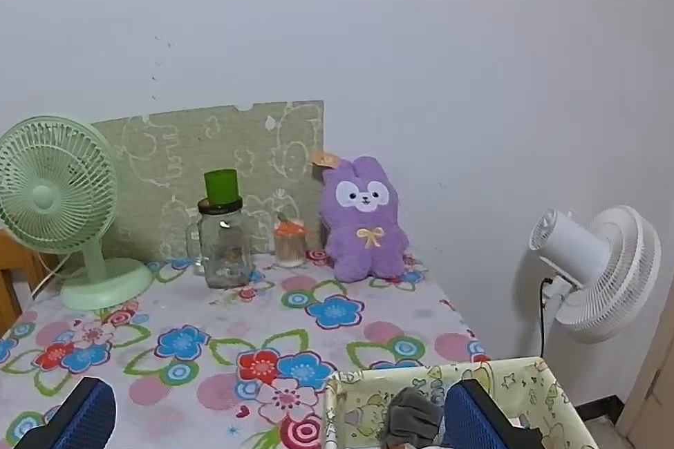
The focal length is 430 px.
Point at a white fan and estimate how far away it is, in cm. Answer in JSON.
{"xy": [606, 263], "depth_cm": 63.0}
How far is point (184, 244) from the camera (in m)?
0.82
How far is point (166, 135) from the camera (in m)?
0.73
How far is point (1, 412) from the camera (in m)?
0.42
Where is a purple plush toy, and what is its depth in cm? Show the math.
Location: (368, 242)
Opposite edges: (326, 224), (397, 214)
Apparent size = sqrt((397 - 326)^2 + (224 - 214)^2) = 72 px
Actual size ≈ 12.1 cm
Distance from the camera = focal length * actual size / apparent size = 430 * 12.1 / 72 = 72.3 cm
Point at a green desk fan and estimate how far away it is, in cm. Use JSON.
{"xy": [49, 170], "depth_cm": 52.0}
